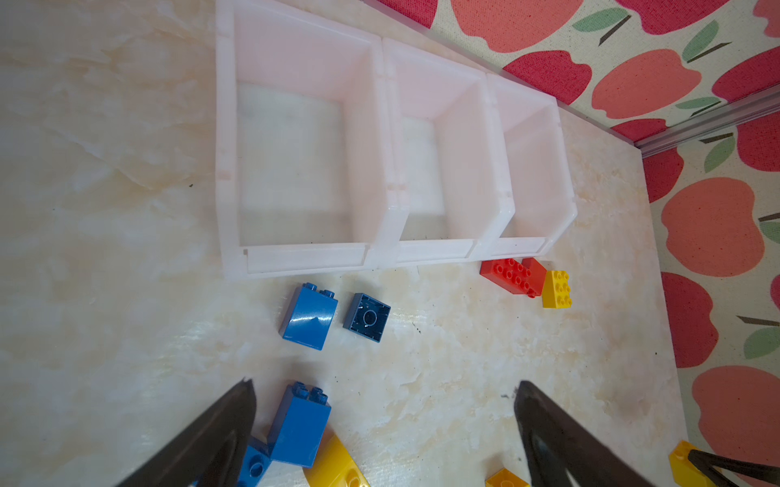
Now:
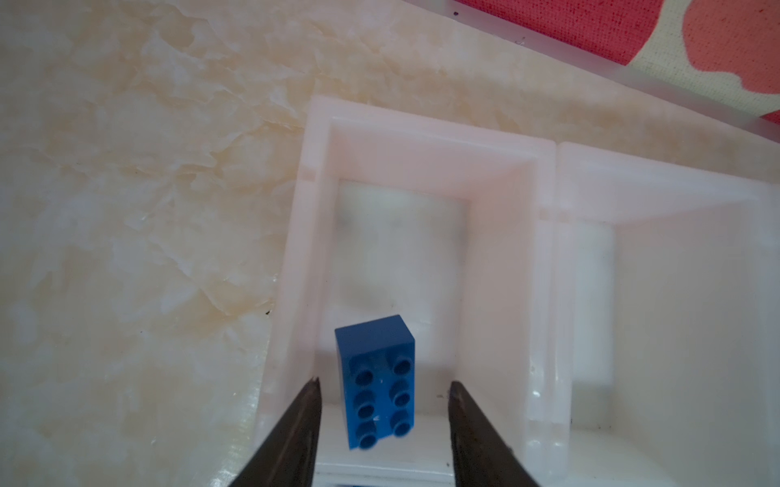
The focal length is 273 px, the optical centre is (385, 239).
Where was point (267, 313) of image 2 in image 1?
[191, 185]
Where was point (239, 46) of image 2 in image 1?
out of view
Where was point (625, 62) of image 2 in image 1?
[429, 26]
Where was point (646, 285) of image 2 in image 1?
[450, 147]
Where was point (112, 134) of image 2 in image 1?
out of view
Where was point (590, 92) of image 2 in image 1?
[409, 39]
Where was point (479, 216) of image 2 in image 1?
[349, 105]
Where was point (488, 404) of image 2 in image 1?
[369, 202]
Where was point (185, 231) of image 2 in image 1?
[87, 118]
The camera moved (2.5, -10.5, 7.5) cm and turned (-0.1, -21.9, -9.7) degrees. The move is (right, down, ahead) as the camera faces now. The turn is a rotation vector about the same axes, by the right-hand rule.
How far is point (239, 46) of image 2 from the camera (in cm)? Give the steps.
Same point in image 1: out of view, so can't triangulate
Depth ≈ 20.2 cm
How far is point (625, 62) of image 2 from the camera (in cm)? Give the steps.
Same point in image 1: (429, 26)
Lens distortion: small, but non-square pixels can throw off triangulation
Depth ≈ 25.8 cm
